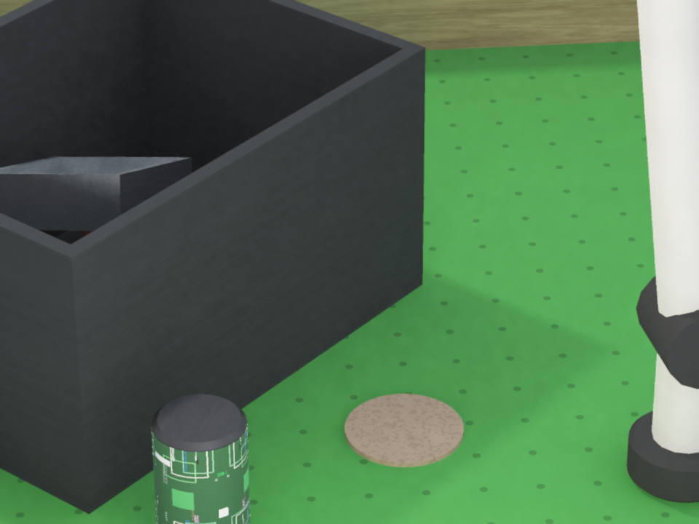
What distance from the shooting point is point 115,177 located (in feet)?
6.661

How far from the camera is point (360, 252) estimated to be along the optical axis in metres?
2.133

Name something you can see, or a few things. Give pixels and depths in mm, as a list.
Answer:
- tray [84, 191]: 2038 mm

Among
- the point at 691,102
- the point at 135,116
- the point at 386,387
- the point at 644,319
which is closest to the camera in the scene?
the point at 691,102

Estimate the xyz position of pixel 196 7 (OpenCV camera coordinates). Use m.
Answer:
(-0.127, -0.212, 2.240)

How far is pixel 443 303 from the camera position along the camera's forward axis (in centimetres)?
220.1

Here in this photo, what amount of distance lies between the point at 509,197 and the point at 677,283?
47.3 centimetres

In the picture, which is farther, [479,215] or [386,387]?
[479,215]

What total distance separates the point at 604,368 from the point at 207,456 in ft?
1.370

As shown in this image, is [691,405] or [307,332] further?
[307,332]

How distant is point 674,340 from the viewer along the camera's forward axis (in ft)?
6.210

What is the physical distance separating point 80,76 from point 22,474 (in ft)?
1.309

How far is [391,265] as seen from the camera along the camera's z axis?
2177 millimetres

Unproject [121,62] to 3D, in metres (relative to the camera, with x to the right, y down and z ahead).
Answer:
(-0.193, -0.169, 2.278)

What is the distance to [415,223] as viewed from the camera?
218.5cm

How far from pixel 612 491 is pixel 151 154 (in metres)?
0.585

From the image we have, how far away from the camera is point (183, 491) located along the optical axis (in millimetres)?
1847

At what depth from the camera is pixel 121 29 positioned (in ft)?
7.430
